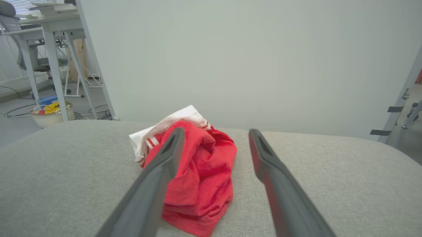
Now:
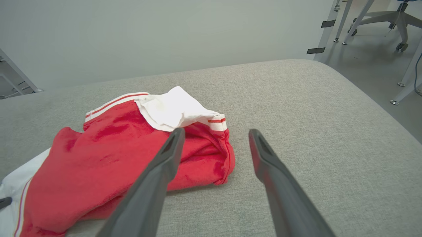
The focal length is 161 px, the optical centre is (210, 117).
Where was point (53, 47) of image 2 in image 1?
[141, 88]
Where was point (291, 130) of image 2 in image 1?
[378, 219]
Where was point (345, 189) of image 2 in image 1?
out of view
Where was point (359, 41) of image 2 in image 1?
[420, 127]
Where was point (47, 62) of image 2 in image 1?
[132, 98]
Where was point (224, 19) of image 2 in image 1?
[289, 92]
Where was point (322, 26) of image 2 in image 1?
[389, 111]
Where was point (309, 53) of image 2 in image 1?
[372, 133]
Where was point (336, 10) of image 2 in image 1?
[404, 98]
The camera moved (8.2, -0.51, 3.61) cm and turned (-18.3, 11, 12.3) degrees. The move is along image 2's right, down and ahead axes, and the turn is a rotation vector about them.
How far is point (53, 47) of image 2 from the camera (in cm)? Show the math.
Same point in image 1: (141, 88)
Lens distortion: too large to triangulate
Depth by eye ~ 55.2 cm
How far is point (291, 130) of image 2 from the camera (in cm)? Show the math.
Same point in image 1: (378, 219)
Lens distortion: too large to triangulate
Depth by eye ~ 24.4 cm
